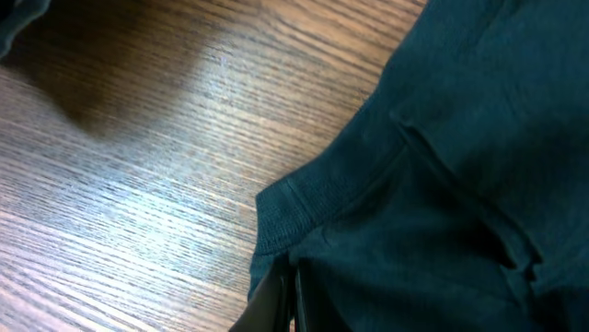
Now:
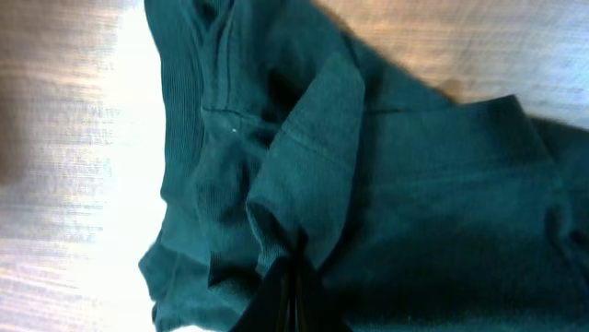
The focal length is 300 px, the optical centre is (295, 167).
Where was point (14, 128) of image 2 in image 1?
[183, 65]
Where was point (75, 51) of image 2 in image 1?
out of view
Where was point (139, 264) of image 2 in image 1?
[241, 323]
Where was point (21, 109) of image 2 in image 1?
[216, 44]
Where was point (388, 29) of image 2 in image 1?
out of view
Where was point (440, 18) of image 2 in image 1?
out of view
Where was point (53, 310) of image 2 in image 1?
out of view
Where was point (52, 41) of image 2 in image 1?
out of view
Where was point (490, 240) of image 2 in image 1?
out of view
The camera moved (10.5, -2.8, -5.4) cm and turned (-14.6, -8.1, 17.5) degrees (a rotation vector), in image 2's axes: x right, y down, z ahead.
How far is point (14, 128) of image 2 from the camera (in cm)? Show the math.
Match in image 1: (183, 65)
Lens distortion: small
Without the rotation = (183, 65) rotated by (14.6, 8.1, -17.5) degrees = (181, 16)
Disparity in x = 181 - 14 = 167 px
Pixels from centre = 181 - 295 = -114 px
Depth = (focal length · move right - pixels from centre · move ahead) / disparity = (300 · 10.5 - (-114) · (-5.4)) / 167 = (3150 - 615.6) / 167 = 2534.4 / 167 = 15.2 cm
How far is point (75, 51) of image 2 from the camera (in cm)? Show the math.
Match in image 1: out of view, so can't triangulate
Depth by eye ≈ 12.6 cm
